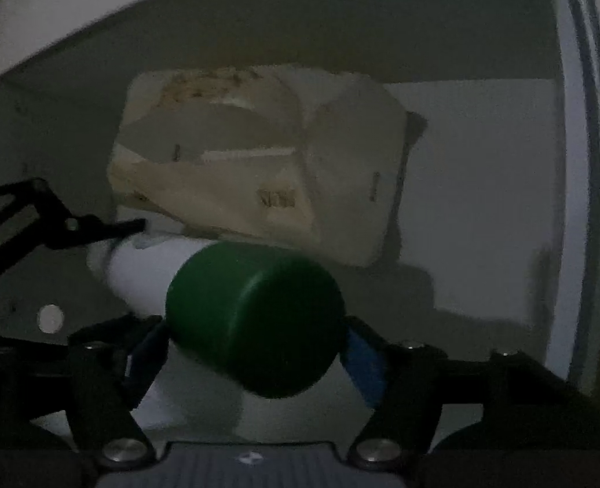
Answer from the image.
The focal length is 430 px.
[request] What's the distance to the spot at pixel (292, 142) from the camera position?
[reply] 164mm
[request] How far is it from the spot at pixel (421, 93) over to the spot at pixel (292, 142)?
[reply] 100mm
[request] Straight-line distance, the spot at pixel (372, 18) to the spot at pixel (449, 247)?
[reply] 117mm
